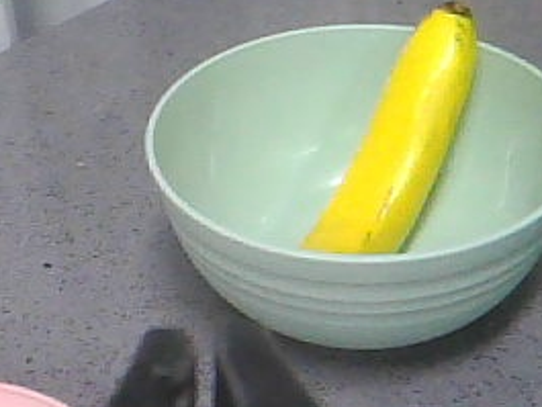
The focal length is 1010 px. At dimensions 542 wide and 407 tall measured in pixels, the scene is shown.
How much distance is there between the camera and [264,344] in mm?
105

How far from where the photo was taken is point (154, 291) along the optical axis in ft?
1.70

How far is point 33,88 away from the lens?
690 mm

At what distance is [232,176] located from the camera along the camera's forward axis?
52.4 centimetres

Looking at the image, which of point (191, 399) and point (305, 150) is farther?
point (305, 150)

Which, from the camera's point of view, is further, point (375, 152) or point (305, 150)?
point (305, 150)

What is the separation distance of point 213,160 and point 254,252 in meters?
0.12

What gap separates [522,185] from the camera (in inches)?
19.00

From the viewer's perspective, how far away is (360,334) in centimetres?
42.1

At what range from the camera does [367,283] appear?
1.283 feet

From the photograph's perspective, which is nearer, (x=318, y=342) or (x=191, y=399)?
(x=191, y=399)

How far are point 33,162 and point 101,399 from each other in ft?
0.67

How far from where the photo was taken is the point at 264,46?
52.3 centimetres

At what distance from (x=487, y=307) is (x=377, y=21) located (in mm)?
366

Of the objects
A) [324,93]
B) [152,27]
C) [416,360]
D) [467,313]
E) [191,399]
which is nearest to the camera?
[191,399]

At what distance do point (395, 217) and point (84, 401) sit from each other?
16.7 cm

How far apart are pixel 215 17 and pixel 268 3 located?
0.150 ft

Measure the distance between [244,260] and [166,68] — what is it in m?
0.33

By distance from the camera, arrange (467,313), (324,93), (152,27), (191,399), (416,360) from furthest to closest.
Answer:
(152,27) > (324,93) > (416,360) > (467,313) > (191,399)

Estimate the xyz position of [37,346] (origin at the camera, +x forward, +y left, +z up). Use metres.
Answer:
(0.490, 0.114, -0.070)

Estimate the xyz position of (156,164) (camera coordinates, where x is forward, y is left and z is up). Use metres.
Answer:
(0.443, 0.051, 0.017)

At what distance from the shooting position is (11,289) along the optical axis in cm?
52.2

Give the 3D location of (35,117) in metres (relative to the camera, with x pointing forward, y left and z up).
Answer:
(0.660, 0.157, 0.057)
